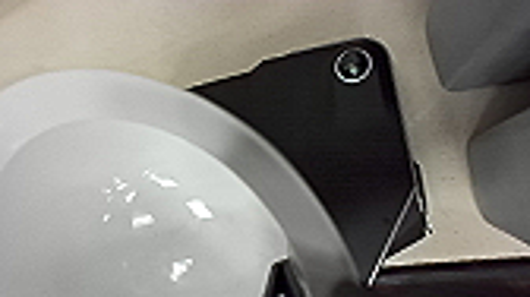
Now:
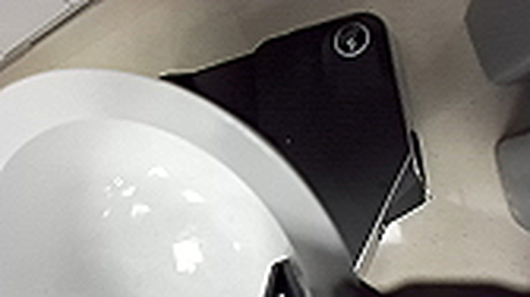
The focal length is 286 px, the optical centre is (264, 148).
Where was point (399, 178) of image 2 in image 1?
[402, 215]
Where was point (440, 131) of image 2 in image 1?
[437, 160]
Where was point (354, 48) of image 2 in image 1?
[357, 74]
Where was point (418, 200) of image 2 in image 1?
[417, 235]
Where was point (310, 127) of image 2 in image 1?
[309, 155]
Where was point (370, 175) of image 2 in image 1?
[372, 209]
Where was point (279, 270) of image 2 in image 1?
on the gripper
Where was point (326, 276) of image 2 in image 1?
on the gripper
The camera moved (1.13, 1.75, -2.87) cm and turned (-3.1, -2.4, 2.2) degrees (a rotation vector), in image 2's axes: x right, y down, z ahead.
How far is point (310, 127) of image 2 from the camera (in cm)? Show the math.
In image 1: (309, 155)
Lens distortion: small
Corrected for the turn = (309, 155) rotated by (3.1, 2.4, -2.2) degrees = (321, 138)
Disparity in x = 321 - 310 = 11 px
Pixels from centre = 321 - 264 = 57 px
Depth = (focal length * move right - pixels from centre * move ahead) / disparity = (286 * 1.13 - 57 * (-2.87)) / 11 = (323.18 - (-163.59)) / 11 = 486.77 / 11 = 44.3 cm
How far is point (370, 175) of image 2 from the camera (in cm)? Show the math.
In image 1: (372, 209)
Lens distortion: small
Corrected for the turn = (372, 209) rotated by (3.1, 2.4, -2.2) degrees = (387, 189)
Disparity in x = 387 - 370 = 17 px
Pixels from centre = 387 - 264 = 123 px
Depth = (focal length * move right - pixels from centre * move ahead) / disparity = (286 * 1.13 - 123 * (-2.87)) / 17 = (323.18 - (-353.01)) / 17 = 676.19 / 17 = 39.8 cm
